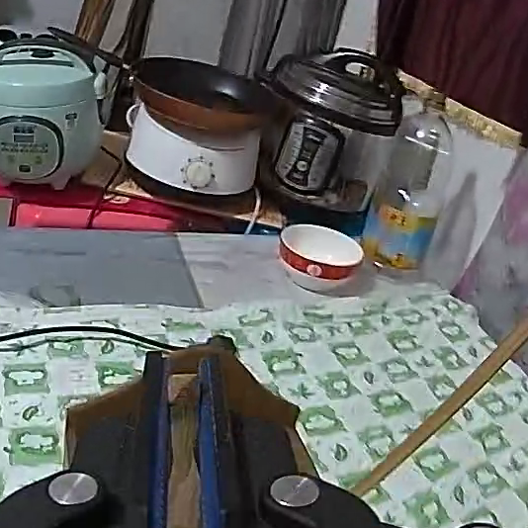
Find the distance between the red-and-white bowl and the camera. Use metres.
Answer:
about 0.832 meters
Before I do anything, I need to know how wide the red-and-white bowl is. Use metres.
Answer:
about 0.112 meters
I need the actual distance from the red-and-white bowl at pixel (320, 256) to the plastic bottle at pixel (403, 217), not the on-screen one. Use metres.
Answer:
about 0.146 meters
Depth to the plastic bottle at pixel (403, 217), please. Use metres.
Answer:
about 0.856 meters
